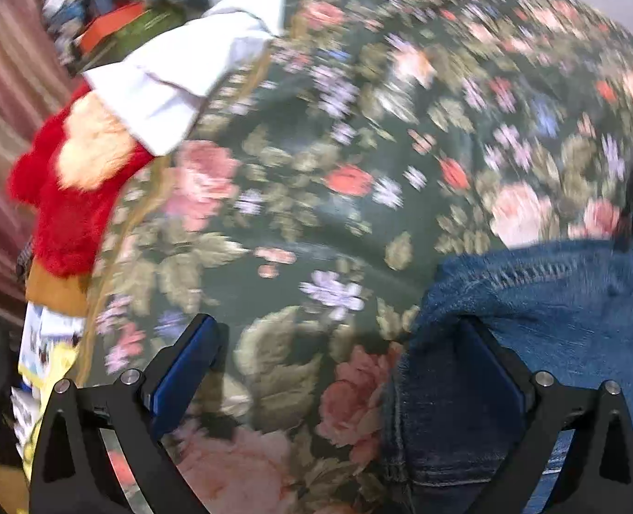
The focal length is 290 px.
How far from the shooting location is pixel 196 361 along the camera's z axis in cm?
9.1

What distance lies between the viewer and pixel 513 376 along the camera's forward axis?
63mm

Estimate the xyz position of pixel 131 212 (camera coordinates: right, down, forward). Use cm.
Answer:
(-11.7, -2.6, 15.1)

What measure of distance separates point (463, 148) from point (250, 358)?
163 millimetres

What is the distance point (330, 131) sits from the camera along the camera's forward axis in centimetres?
15.3

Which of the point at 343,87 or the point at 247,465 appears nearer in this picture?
the point at 247,465

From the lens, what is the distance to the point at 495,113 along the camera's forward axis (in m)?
0.137

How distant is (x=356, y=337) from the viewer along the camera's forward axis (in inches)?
4.98

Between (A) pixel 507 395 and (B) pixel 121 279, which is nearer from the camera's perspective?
(A) pixel 507 395

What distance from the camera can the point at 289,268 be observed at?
14.0 centimetres

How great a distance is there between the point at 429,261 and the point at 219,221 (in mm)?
115

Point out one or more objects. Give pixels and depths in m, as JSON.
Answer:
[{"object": "white cloth", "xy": [182, 73], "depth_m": 0.244}]

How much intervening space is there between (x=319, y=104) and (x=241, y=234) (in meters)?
0.088

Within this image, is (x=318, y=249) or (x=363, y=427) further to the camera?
(x=318, y=249)

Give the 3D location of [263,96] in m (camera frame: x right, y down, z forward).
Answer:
(-0.034, -0.098, 0.153)

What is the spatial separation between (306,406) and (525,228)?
0.495 ft

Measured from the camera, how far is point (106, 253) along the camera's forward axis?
0.458 ft

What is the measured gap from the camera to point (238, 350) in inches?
4.66
